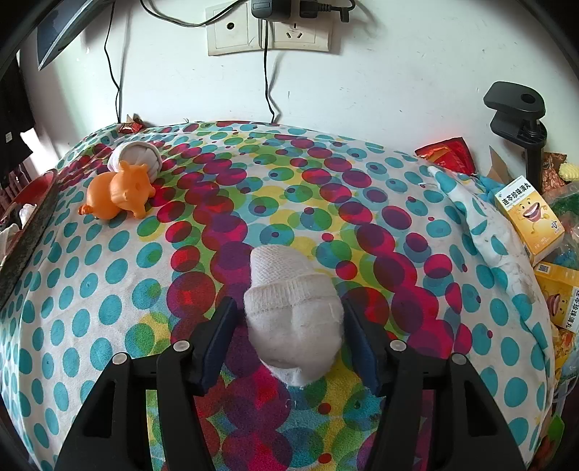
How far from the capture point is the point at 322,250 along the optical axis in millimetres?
153

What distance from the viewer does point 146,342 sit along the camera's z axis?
10.9 centimetres

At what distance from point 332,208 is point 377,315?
0.09 meters

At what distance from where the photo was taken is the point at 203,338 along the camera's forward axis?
0.08 meters

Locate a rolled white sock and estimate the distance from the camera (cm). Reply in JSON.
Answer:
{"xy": [289, 304], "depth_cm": 9.2}

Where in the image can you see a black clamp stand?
(517, 108)

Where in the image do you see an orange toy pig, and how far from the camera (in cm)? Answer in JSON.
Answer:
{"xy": [119, 193], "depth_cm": 14.7}

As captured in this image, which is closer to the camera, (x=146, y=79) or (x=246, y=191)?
(x=246, y=191)

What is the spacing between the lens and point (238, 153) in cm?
23.9

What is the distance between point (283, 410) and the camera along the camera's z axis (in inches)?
3.55

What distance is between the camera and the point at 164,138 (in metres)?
0.29

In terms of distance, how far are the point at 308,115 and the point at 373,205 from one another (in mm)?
172

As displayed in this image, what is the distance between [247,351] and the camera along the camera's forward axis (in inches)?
4.35

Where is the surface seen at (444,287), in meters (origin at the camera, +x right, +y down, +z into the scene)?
(0.110, 0.029, 0.127)

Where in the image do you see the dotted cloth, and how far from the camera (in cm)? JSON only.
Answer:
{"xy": [398, 232], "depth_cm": 16.4}

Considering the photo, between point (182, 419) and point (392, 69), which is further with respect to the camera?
point (392, 69)

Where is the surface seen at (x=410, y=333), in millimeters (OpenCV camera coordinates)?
(74, 53, 113)

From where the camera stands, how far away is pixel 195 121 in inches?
12.49

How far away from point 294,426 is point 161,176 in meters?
0.26

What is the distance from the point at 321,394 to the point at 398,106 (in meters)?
0.30

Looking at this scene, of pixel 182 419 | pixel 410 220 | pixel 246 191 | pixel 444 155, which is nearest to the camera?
pixel 182 419
